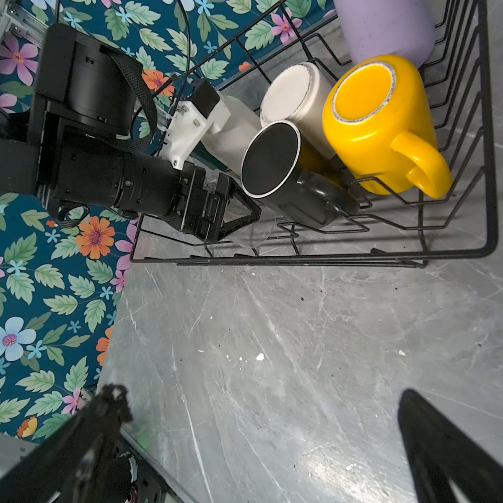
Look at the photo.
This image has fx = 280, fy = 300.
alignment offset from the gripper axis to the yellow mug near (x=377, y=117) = 9 centimetres right, 7 centimetres up
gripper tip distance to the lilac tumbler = 33 centimetres
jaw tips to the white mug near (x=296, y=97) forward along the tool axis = 27 centimetres
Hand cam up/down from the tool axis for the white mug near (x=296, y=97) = up
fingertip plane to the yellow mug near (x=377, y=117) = 17 centimetres
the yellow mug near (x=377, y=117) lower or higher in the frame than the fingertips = higher
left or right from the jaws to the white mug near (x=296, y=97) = right
